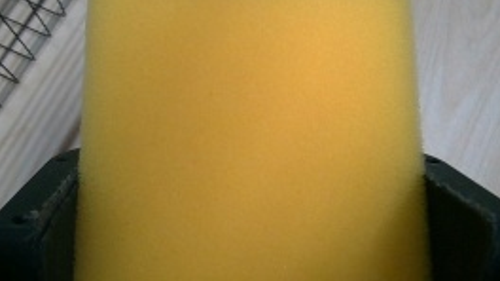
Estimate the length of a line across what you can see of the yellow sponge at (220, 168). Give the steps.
Actual size ~ 6.7 cm
Edges: (80, 168), (421, 168)
Apparent size = 421 - 80 = 341 px
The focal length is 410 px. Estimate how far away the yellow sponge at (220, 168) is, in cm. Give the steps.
Distance = focal length * actual size / apparent size = 410 * 6.7 / 341 = 8.1 cm
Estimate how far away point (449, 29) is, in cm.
20.1
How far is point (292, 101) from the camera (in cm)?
7.9
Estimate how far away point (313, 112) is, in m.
0.079
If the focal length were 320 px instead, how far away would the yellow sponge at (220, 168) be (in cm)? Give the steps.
Distance = focal length * actual size / apparent size = 320 * 6.7 / 341 = 6.3 cm
